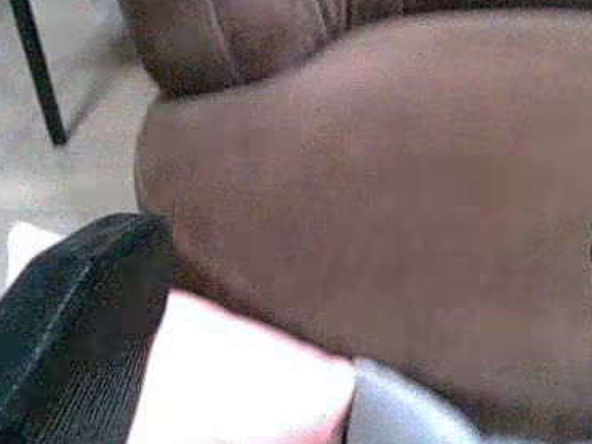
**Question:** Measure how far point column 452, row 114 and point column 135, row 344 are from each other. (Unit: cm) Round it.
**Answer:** ~43 cm

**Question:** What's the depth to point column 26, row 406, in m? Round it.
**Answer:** ~0.06 m

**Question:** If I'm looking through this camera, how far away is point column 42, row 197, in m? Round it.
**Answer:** ~1.10 m

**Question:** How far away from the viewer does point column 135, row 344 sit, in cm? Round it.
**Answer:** ~9 cm

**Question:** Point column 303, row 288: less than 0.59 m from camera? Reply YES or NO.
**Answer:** YES

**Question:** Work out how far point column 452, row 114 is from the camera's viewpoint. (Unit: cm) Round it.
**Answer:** ~48 cm

